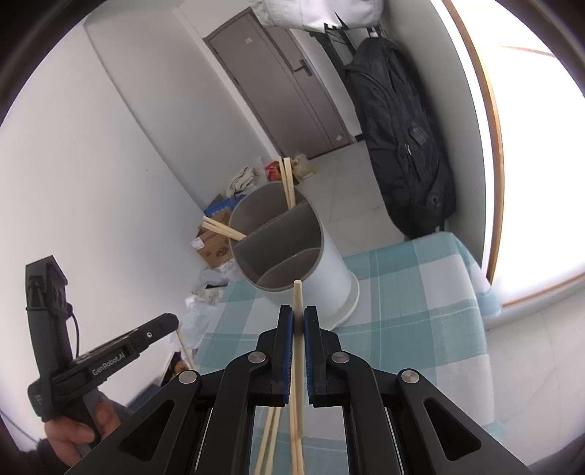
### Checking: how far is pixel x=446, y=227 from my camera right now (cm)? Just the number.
55

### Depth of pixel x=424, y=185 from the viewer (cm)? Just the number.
38

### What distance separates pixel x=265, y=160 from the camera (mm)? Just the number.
2345

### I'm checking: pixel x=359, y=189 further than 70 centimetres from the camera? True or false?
true

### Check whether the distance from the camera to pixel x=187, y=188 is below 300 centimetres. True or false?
true

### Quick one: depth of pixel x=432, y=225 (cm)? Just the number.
44

